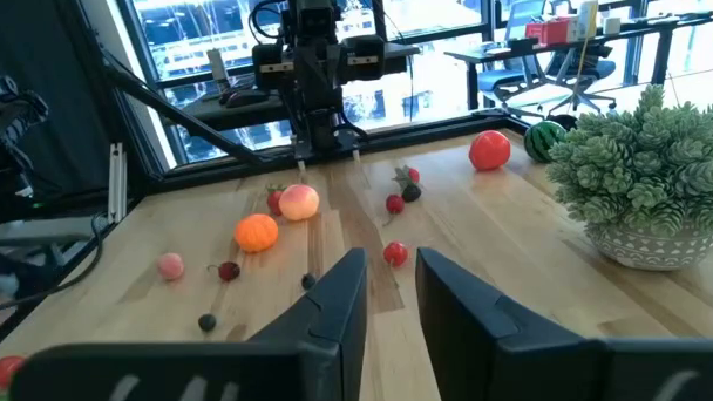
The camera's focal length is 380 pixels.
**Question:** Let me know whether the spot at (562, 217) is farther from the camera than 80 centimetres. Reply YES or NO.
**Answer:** NO

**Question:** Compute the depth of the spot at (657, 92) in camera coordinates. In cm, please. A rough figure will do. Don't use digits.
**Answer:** thirty-three centimetres

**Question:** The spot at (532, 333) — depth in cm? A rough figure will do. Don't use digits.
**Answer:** six centimetres

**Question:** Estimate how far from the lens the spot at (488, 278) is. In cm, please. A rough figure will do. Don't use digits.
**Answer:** thirty-five centimetres

